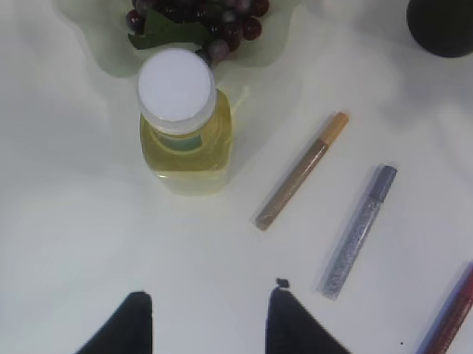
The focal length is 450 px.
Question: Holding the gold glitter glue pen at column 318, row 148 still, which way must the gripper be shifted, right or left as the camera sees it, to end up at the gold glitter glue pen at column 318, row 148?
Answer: right

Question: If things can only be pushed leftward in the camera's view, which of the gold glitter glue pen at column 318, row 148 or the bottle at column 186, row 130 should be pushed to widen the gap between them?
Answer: the bottle

